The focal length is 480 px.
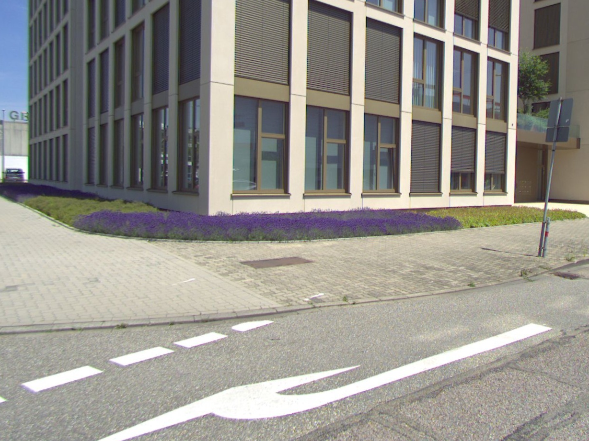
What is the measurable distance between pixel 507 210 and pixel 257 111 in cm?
1149

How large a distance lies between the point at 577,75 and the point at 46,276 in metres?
35.4

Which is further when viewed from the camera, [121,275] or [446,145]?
[446,145]

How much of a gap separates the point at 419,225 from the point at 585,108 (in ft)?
84.2

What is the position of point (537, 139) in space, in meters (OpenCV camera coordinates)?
(15.11, -4.81, 28.04)

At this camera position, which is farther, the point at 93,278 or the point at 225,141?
the point at 225,141

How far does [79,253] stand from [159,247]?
4.86ft

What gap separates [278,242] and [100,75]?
1878 centimetres

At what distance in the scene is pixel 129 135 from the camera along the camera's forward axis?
21.1 metres

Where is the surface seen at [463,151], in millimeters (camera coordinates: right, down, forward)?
(7934, -3084, 21491)

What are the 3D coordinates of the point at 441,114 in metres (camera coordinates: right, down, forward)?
(6.49, -4.51, 20.22)

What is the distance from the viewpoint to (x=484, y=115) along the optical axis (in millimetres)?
21984

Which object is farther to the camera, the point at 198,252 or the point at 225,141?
the point at 225,141

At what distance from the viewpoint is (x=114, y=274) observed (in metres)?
7.86

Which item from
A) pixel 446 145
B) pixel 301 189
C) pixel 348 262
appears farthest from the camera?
pixel 446 145

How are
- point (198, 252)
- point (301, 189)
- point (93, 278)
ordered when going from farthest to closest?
point (301, 189)
point (198, 252)
point (93, 278)

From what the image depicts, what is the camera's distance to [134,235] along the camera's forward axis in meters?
11.4

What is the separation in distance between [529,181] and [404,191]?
1794 centimetres

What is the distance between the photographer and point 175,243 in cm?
1075

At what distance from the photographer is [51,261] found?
8.78 m

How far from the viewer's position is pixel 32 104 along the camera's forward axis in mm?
44376

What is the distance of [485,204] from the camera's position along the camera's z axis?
20739 millimetres

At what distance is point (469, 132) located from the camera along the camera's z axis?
21.6 meters
